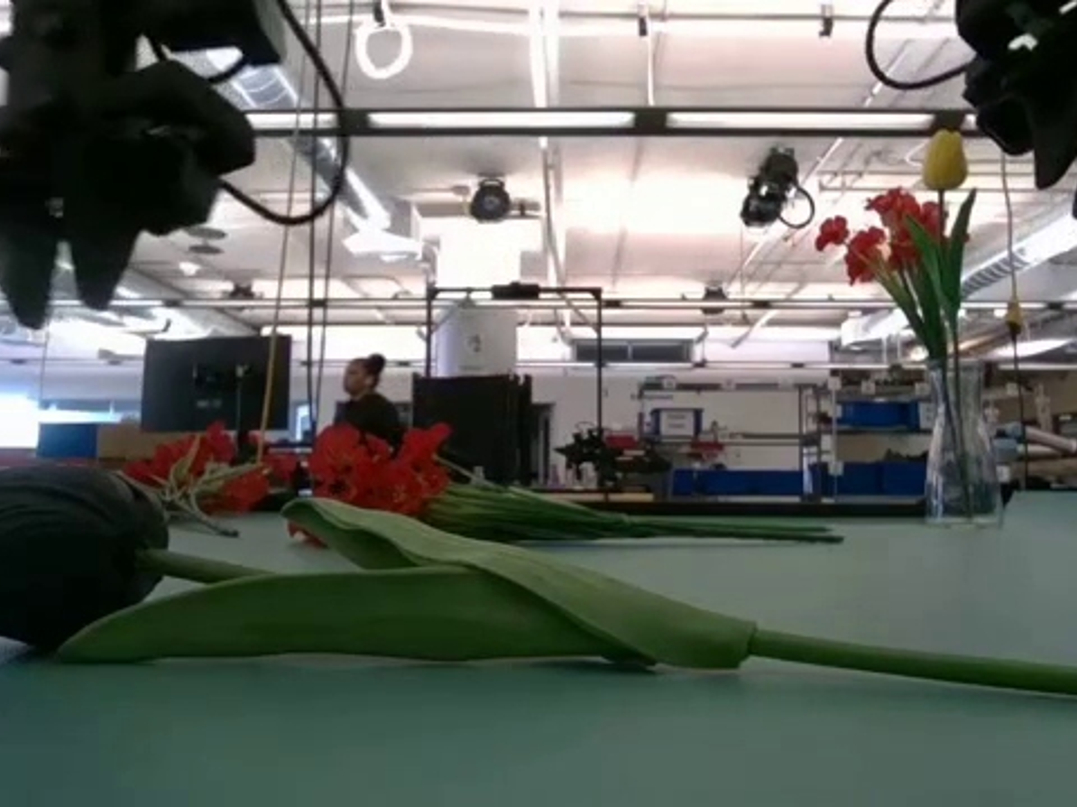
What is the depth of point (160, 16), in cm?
38.5
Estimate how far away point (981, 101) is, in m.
0.492
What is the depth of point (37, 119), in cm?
35.7
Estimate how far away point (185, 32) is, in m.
0.394
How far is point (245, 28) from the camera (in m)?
0.396
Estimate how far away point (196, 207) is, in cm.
43.4
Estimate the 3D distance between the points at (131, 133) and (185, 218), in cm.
9.2
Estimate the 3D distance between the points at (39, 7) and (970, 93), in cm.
55.4
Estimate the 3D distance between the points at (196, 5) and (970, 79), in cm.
47.2
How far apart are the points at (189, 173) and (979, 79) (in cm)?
50.0
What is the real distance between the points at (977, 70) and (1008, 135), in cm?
5.1
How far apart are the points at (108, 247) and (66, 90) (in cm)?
7.9
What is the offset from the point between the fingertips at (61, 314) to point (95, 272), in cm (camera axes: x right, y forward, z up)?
2.2, -0.9, 1.9
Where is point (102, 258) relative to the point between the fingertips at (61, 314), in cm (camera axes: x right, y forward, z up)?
2.4, -0.6, 2.6
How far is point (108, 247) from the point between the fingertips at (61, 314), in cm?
4.1
